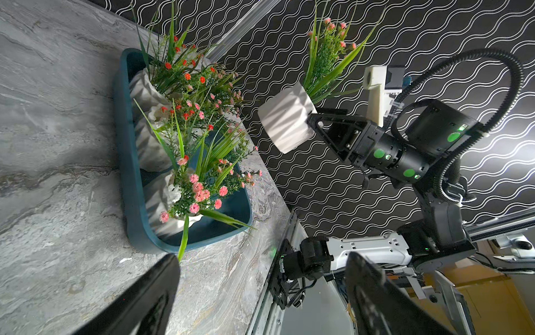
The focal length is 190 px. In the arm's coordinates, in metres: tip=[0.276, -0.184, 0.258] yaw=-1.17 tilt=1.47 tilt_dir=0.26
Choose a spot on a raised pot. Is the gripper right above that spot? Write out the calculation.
Raised pot: at (285, 121)
Where the gripper would land: below the picture
Offset right in the picture ≈ 0.050 m
Offset up in the picture ≈ 0.223 m
Picture right, in the arm's axes = (cos(yaw), sin(yaw)) = (cos(-1.17), sin(-1.17)) = (0.390, -0.921)
Picture up, in the arm's axes = (-sin(yaw), cos(yaw)) = (0.921, 0.390)
Move = offset right * picture right + offset up * picture up = 0.050 * (0.390, -0.921) + 0.223 * (0.921, 0.390) = (0.225, 0.041) m
Goal = tip + move = (0.276, -0.184) + (0.225, 0.041) = (0.501, -0.143) m
Distance to move = sqrt(0.225^2 + 0.041^2) = 0.229 m
Lined up (within 0.02 m)? 0.229 >= 0.02, so no
